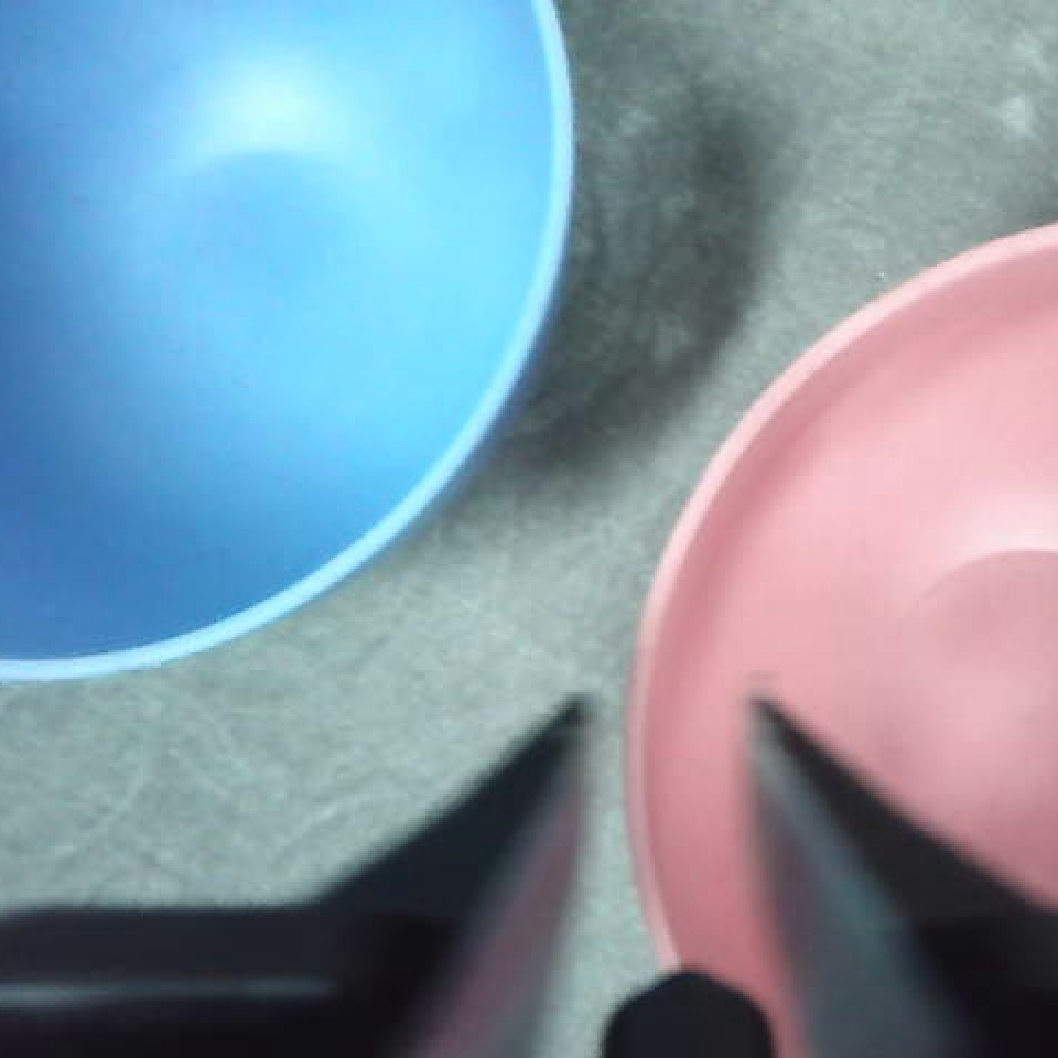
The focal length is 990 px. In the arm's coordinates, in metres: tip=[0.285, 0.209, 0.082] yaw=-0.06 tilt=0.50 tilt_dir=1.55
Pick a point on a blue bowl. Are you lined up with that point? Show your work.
Blue bowl: at (261, 230)
Spot straight below the gripper: (671, 715)
Offset right in the image ~ -0.086 m
Offset up in the image ~ 0.092 m
Image right, in the arm's axes = (cos(yaw), sin(yaw)) = (cos(-0.06), sin(-0.06)) = (0.998, -0.060)
Image up, in the arm's axes = (-sin(yaw), cos(yaw)) = (0.060, 0.998)
Move = offset right * image right + offset up * image up = -0.086 * (0.998, -0.060) + 0.092 * (0.060, 0.998) = (-0.080, 0.097) m
Goal = tip + move = (0.285, 0.209) + (-0.080, 0.097) = (0.205, 0.306) m
Length of the move = sqrt((-0.080)**2 + 0.097**2) = 0.126 m
Lined up (within 0.02 m)? 0.126 >= 0.02, so no
